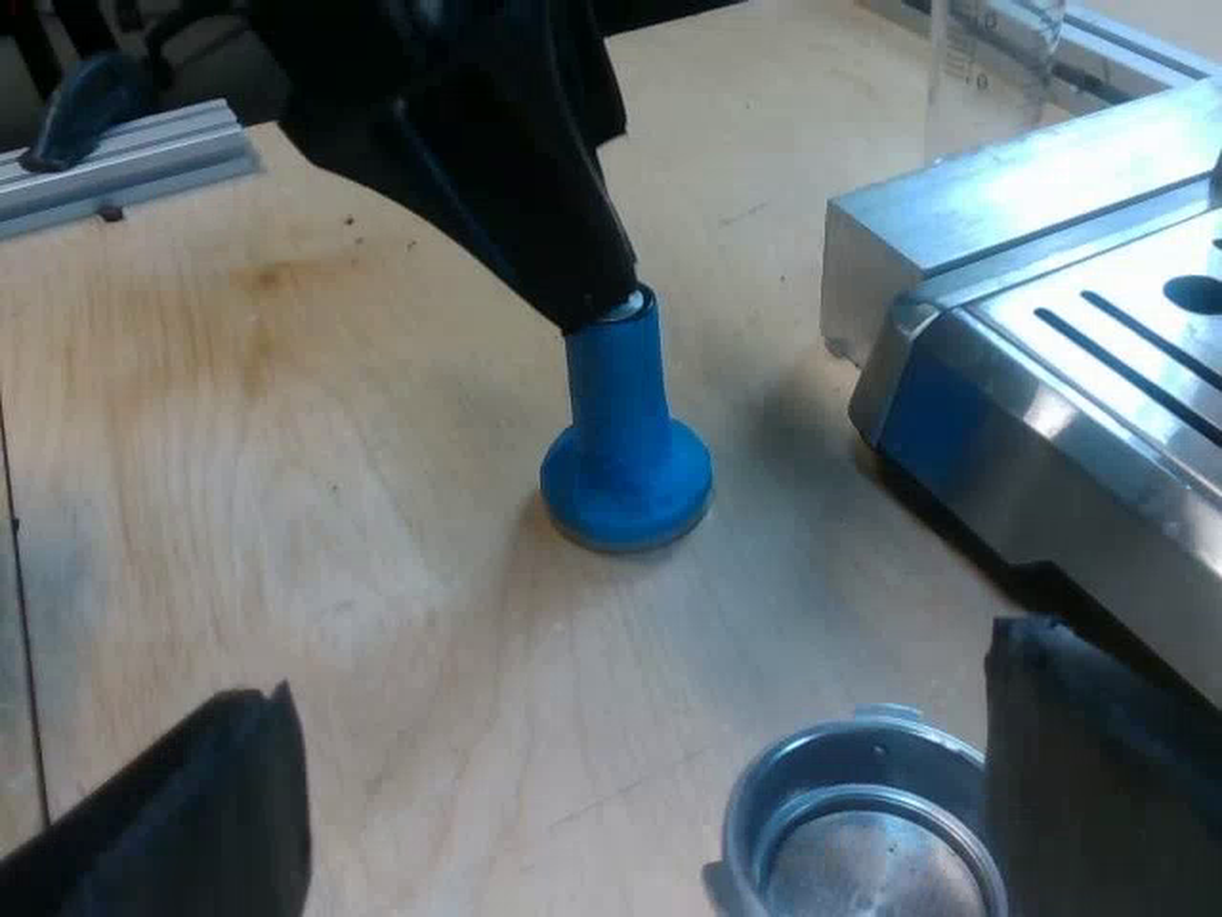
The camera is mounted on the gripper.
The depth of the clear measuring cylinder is forty-two centimetres.
